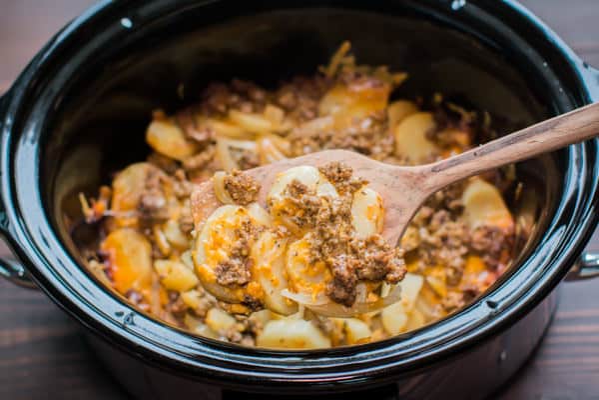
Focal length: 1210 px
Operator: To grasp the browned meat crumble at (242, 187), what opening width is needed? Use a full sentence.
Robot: The span of the browned meat crumble at (242, 187) from edge to edge is 1.4 centimetres.
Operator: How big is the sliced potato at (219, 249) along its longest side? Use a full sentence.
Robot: Measured end to end, the sliced potato at (219, 249) is approximately 4.3 centimetres.
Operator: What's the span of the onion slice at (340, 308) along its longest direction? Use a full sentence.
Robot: At full length, the onion slice at (340, 308) measures close to 5.5 centimetres.
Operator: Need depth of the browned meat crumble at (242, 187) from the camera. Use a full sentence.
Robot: The browned meat crumble at (242, 187) is at a depth of 59.5 centimetres.
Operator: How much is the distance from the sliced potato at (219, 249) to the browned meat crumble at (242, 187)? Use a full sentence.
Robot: Taking depth into account, the sliced potato at (219, 249) and the browned meat crumble at (242, 187) are 3.6 centimetres apart.
